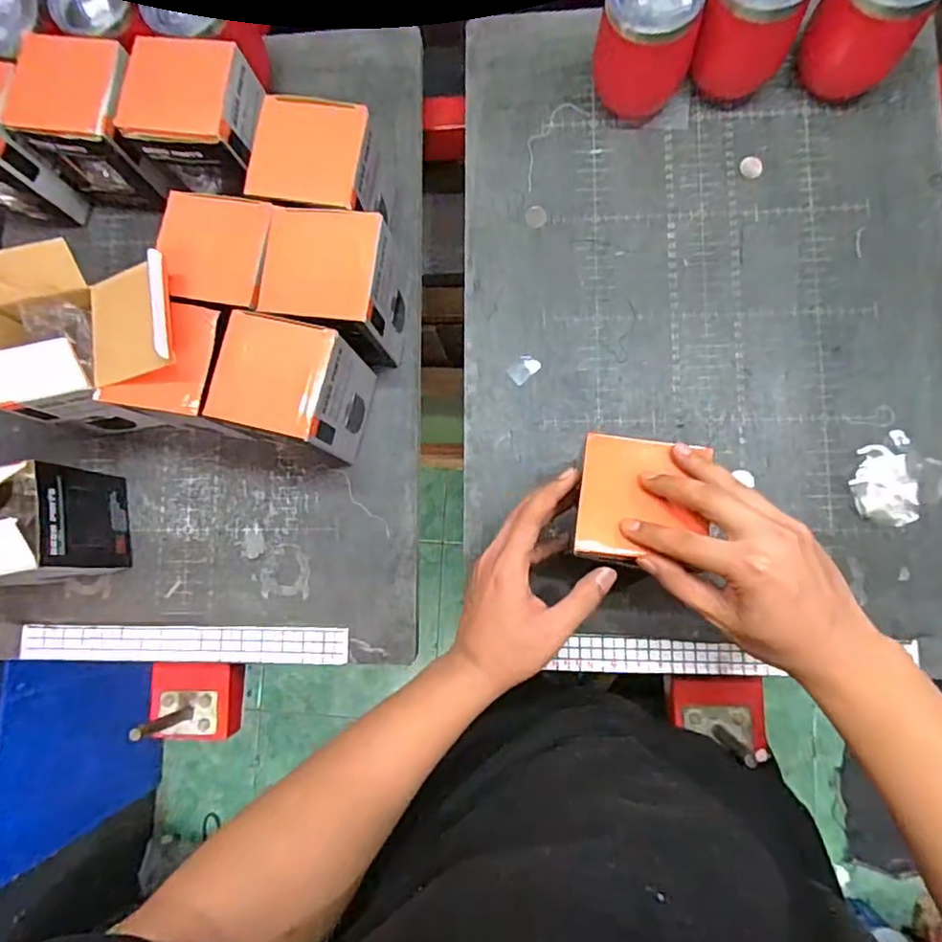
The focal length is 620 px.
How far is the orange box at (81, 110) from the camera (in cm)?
58.3
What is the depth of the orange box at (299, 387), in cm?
53.9
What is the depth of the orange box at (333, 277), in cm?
53.8
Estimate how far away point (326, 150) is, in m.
0.510
